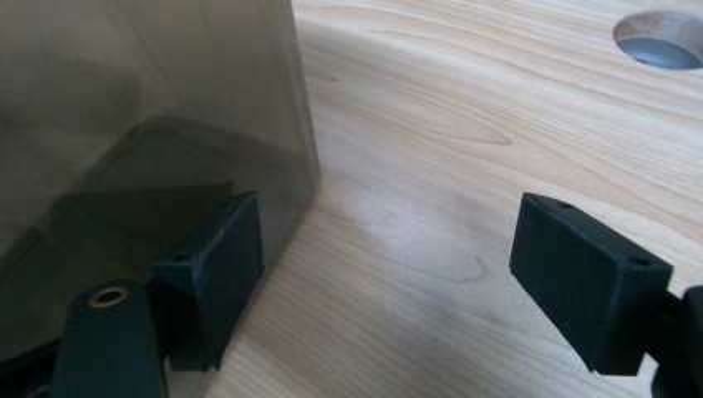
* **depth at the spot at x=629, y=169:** 15 centimetres.
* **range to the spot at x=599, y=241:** 7 centimetres.
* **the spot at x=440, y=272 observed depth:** 14 centimetres.
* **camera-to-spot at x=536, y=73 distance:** 19 centimetres.
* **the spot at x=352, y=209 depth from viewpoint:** 16 centimetres.
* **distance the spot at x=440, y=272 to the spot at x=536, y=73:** 12 centimetres.
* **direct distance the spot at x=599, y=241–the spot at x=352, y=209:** 10 centimetres.
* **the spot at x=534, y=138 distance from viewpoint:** 16 centimetres.
